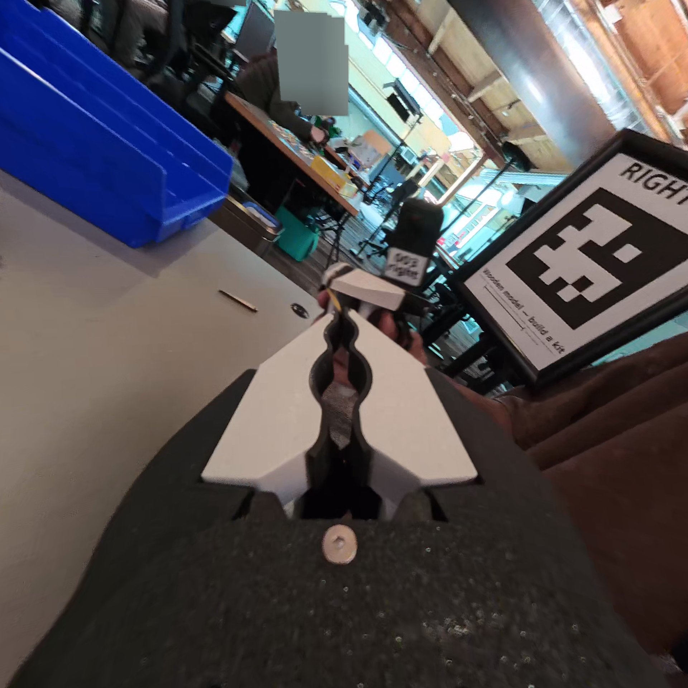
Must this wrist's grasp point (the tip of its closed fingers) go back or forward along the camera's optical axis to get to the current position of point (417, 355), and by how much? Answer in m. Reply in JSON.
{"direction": "forward", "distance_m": 0.112}

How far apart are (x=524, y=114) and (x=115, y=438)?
6.619 meters

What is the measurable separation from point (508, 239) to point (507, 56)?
3.992 metres

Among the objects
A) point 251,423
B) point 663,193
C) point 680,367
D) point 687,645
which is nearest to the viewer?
point 251,423

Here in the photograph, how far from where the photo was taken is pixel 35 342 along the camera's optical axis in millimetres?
199

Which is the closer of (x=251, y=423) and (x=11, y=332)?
(x=251, y=423)

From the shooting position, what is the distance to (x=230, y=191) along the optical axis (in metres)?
1.373

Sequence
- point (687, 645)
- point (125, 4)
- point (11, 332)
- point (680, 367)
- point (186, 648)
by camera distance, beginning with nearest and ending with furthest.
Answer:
point (186, 648) < point (687, 645) < point (11, 332) < point (680, 367) < point (125, 4)

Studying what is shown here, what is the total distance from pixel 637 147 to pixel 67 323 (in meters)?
0.675

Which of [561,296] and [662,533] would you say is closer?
[662,533]

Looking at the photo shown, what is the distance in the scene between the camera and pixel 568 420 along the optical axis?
30.1cm

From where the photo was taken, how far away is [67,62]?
369 mm

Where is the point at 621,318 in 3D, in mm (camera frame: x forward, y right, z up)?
(363, 348, 32)

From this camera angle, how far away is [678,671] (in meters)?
0.158

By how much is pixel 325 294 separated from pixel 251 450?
0.185 meters

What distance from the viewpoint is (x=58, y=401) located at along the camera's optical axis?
0.185m

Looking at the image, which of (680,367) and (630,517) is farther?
(680,367)

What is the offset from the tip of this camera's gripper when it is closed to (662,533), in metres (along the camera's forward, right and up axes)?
(0.028, 0.200, -0.133)

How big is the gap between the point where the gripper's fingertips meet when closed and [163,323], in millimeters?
215

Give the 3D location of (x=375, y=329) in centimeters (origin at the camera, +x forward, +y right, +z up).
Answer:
(11.7, 1.3, 0.6)

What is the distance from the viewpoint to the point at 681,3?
6.648 feet

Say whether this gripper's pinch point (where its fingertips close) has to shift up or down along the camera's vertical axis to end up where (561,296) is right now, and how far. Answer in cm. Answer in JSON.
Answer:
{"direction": "up", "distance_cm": 5.4}

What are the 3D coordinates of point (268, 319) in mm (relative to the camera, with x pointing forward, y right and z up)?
(397, -103, 33)

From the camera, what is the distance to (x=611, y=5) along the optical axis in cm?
245.5

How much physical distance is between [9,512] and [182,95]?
2075 mm

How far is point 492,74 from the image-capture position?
4.464 meters

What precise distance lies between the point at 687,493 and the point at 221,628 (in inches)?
11.01
